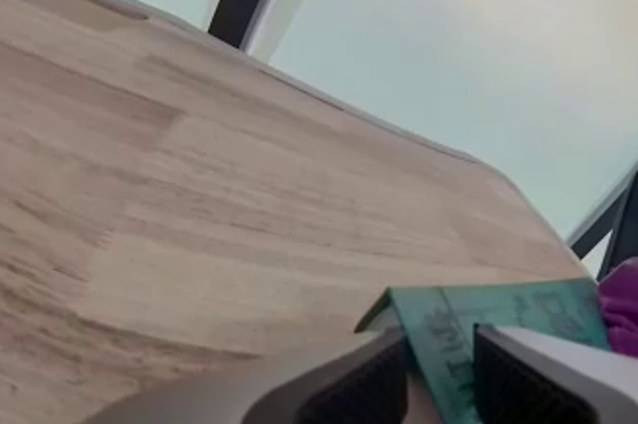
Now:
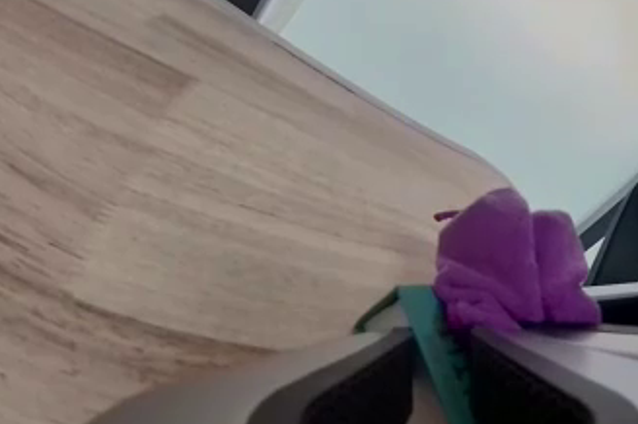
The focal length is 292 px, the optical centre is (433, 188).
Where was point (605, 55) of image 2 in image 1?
[592, 45]
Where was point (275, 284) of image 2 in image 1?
[268, 295]
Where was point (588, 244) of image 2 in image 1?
[597, 238]
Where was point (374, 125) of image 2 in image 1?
[364, 139]
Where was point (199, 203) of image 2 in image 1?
[192, 224]
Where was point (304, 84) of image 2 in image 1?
[291, 107]
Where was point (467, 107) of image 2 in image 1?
[461, 114]
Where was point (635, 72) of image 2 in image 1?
[623, 58]
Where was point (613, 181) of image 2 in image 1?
[617, 170]
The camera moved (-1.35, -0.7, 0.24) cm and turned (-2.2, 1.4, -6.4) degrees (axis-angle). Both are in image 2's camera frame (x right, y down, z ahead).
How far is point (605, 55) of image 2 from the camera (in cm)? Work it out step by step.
In image 1: (592, 45)
Lens distortion: too large to triangulate
Estimated depth: about 84.1 cm
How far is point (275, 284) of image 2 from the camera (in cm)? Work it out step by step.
In image 1: (268, 295)
Lens distortion: too large to triangulate
Estimated depth: about 11.7 cm
